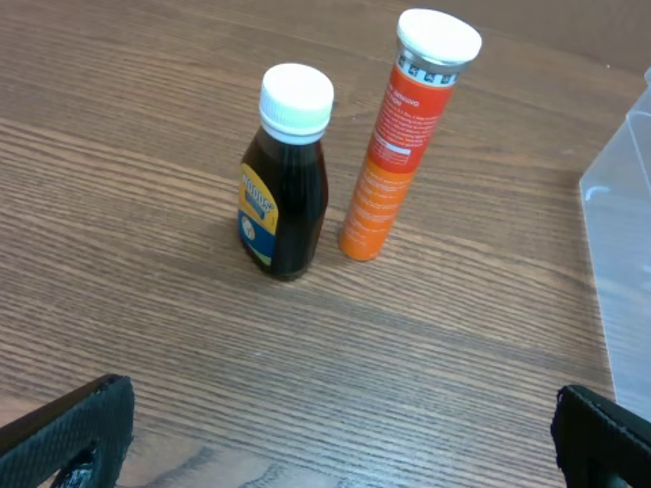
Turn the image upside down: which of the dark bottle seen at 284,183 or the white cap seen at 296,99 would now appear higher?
The dark bottle
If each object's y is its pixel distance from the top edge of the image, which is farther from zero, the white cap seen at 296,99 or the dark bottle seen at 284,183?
The dark bottle
